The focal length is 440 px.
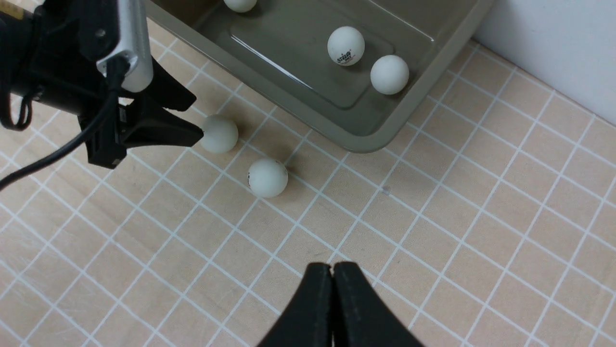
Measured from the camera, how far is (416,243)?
1.414 ft

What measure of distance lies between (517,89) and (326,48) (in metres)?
0.216

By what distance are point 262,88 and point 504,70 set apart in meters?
0.282

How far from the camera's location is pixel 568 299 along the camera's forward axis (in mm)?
414

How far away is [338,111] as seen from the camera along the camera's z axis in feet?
1.553

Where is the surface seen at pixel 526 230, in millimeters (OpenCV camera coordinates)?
(207, 48, 434)

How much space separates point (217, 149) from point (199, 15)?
0.172 meters

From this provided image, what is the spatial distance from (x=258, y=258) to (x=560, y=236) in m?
0.298

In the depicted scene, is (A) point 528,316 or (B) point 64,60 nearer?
(B) point 64,60

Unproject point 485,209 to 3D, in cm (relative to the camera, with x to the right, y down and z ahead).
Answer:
(17.0, 2.8, 44.1)

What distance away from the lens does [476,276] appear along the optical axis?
0.421 metres

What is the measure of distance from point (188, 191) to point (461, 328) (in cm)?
29.8

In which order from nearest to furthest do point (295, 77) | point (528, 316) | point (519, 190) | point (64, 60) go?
point (64, 60) → point (528, 316) → point (519, 190) → point (295, 77)

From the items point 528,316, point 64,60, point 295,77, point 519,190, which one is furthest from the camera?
point 295,77

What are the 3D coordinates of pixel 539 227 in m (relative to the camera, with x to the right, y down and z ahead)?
(0.220, 0.046, 0.435)

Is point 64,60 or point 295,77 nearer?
point 64,60

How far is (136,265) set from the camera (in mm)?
428

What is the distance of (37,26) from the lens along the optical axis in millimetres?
285

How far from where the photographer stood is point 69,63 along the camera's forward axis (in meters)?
0.301

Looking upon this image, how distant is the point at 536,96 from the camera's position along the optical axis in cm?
47.8

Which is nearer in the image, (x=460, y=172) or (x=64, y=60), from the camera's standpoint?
(x=64, y=60)

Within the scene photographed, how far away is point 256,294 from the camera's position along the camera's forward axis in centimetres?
41.8

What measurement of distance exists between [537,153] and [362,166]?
18.3cm
